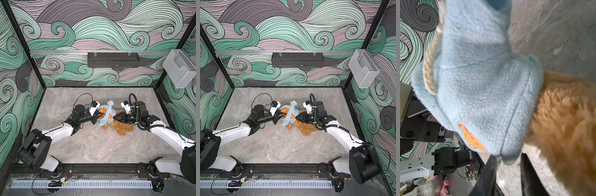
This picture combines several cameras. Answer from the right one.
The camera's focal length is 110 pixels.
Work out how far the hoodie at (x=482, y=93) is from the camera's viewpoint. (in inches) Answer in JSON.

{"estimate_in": 2.9}

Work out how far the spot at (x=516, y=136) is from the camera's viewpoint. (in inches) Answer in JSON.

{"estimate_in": 3.0}

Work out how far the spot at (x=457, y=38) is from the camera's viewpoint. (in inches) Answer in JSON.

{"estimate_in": 2.5}

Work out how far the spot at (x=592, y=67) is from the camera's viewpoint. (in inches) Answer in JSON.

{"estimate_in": 7.1}

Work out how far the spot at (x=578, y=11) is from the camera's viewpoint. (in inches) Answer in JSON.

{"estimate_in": 8.1}

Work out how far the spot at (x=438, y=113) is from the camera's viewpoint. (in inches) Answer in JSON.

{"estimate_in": 3.6}

